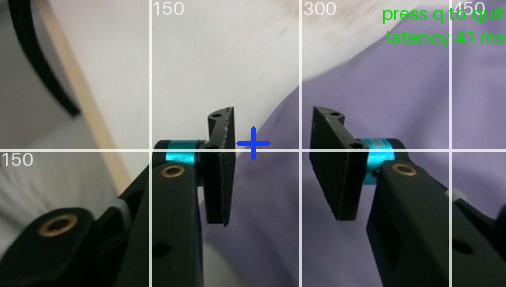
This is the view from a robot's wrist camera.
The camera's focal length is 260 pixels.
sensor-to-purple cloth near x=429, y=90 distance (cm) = 14.1
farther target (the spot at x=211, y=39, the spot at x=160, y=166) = spot at x=211, y=39
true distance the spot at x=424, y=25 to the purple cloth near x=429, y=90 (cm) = 5.8
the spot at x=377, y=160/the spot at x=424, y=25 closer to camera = spot at x=377, y=160
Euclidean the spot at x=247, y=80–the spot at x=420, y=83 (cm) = 9.7
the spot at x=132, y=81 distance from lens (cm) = 15.9
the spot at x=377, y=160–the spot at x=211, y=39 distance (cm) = 13.8
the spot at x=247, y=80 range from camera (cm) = 15.3
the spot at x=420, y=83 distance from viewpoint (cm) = 14.4
